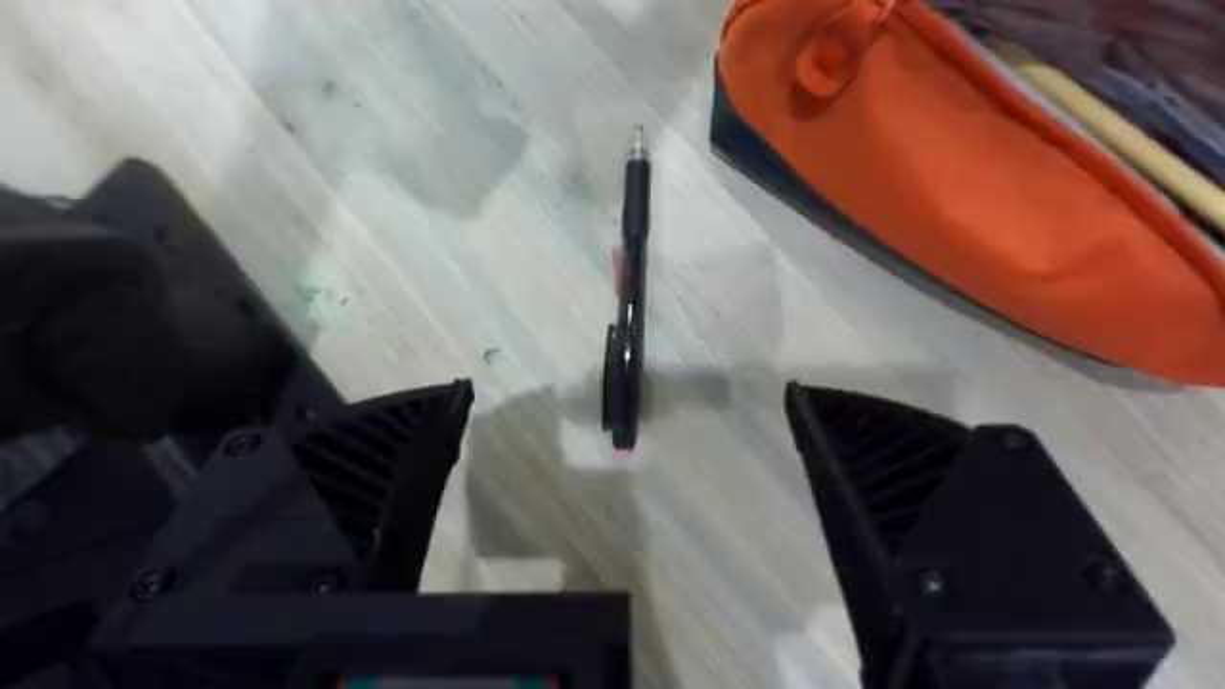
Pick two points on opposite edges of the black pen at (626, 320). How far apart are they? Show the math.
True size ≈ 14.6 cm
Endpoints: (617, 450), (641, 126)
Size in pixels = √((641 - 617)² + (450 - 126)²) = 325 px
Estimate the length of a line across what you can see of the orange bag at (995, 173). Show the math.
True size ≈ 7.0 cm
Endpoints: (920, 267), (1043, 113)
Size in pixels = √((1043 - 920)² + (267 - 113)²) = 197 px
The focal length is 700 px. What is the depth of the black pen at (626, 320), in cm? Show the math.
Depth = focal length × true size / size in pixels = 700 × 14.6 / 325 = 31.4 cm
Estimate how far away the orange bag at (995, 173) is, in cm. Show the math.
Depth = focal length × true size / size in pixels = 700 × 7.0 / 197 = 24.9 cm
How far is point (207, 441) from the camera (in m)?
0.315
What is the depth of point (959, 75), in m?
0.228
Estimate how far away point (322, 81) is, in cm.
33.7
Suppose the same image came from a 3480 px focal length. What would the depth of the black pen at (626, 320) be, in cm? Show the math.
Depth = focal length × true size / size in pixels = 3480 × 14.6 / 325 = 156.3 cm
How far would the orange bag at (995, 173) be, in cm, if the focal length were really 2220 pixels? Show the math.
Depth = focal length × true size / size in pixels = 2220 × 7.0 / 197 = 78.9 cm
